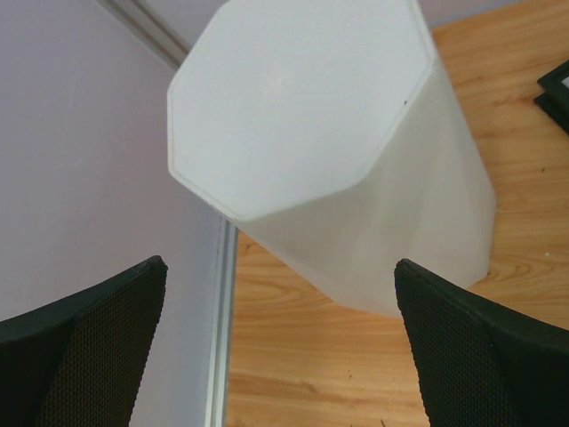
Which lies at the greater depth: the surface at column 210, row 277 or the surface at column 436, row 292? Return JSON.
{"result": "surface at column 210, row 277"}
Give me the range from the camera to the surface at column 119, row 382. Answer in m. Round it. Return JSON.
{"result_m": 0.11}
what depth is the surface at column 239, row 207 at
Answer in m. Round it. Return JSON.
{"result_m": 0.20}
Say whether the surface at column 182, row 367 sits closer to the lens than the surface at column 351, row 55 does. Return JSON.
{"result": false}
